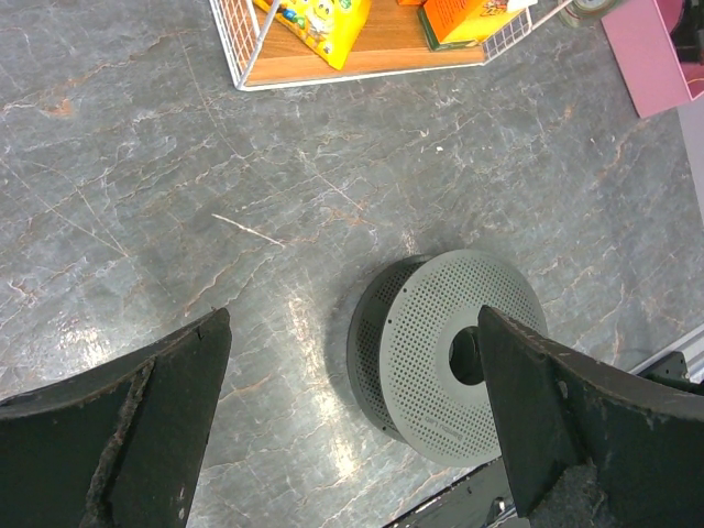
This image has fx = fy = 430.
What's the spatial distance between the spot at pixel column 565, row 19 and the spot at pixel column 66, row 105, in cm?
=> 60.1cm
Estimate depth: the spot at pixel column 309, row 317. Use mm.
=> 401mm
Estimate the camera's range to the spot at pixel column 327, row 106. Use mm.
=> 423mm
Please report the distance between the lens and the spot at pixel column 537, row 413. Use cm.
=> 10.1cm
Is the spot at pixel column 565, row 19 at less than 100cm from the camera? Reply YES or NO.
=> YES
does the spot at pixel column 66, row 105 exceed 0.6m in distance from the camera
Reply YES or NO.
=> NO
